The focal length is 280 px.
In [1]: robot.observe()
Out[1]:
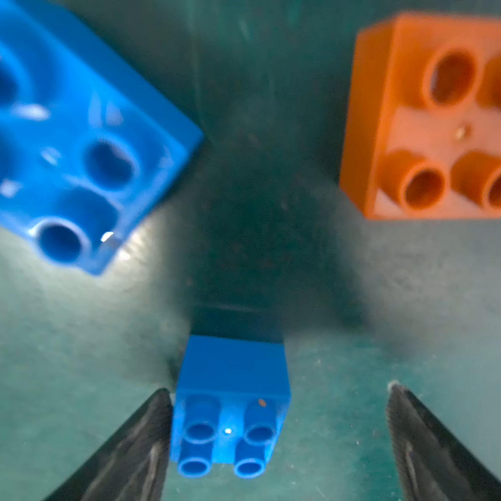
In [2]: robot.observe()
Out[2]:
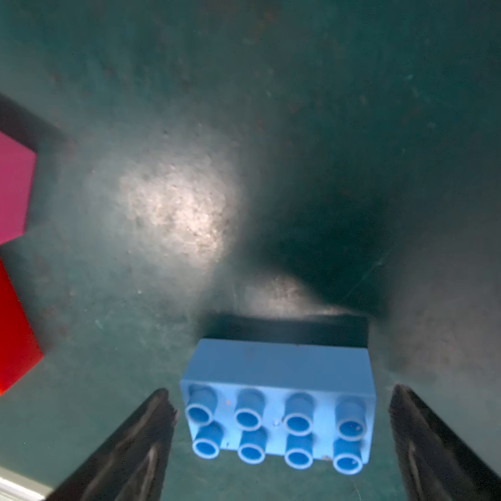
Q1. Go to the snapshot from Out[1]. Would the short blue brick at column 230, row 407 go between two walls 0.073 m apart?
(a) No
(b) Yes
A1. (b) Yes

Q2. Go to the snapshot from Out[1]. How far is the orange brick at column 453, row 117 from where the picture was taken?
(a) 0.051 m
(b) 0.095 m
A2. (a) 0.051 m

